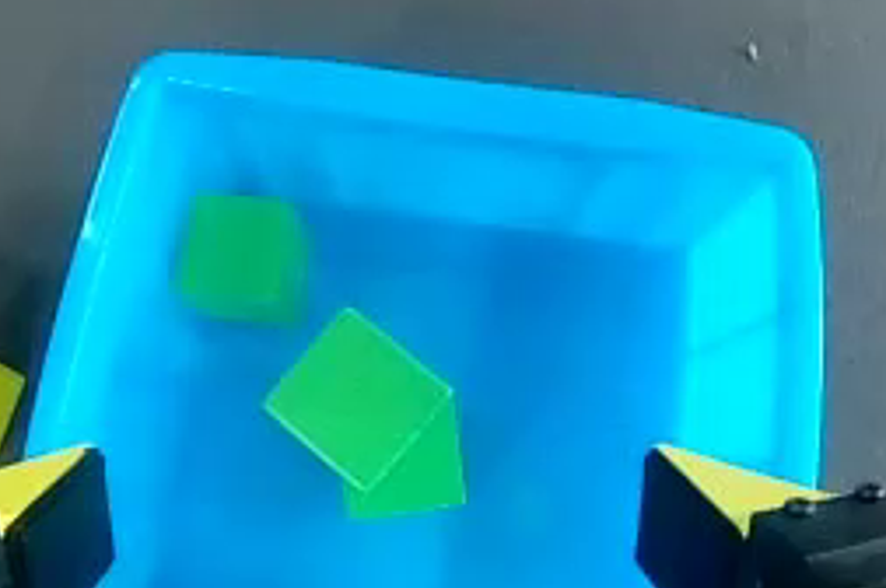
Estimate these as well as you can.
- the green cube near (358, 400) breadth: 28 mm
